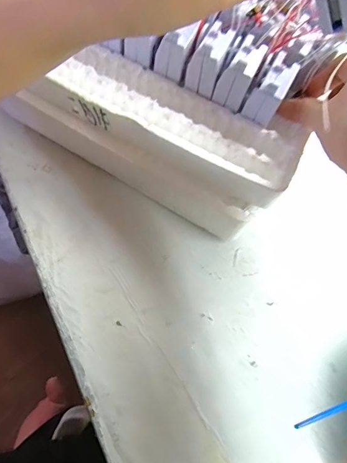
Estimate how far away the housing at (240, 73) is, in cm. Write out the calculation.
Edge pixels: (253, 43), (222, 106)
Physical size ≈ 5.4 cm
Apparent size = √((253 − 222)² + (106 − 43)²) = 70 px
Focal length ≈ 380 px
Depth = focal length × physical size / apparent size = 380 × 5.4 / 70 = 29.3 cm
